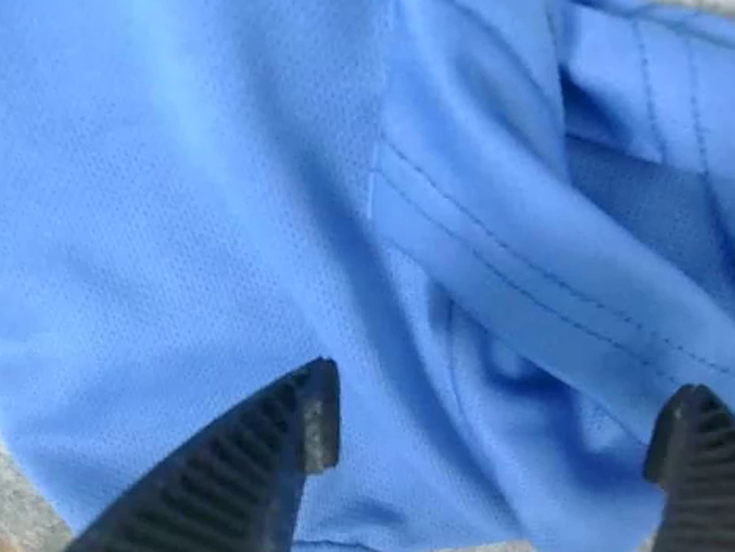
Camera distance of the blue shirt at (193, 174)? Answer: 14.9 cm.
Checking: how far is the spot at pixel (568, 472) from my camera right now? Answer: 14.6 cm.
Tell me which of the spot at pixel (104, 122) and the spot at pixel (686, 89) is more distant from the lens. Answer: The spot at pixel (104, 122).
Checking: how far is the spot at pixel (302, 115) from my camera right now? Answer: 13.8 cm.
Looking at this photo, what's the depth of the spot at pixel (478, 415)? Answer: 14.5 cm.
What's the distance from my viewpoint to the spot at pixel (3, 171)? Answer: 15.5 cm.
